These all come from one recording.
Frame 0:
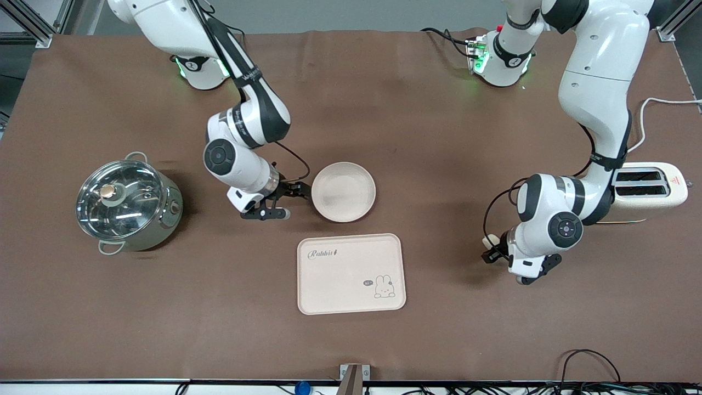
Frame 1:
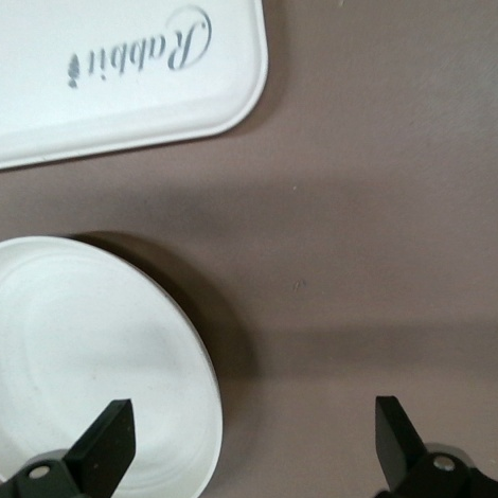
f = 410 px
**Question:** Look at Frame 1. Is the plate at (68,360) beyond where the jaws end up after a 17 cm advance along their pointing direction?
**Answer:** No.

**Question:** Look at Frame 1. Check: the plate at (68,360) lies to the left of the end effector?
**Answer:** Yes.

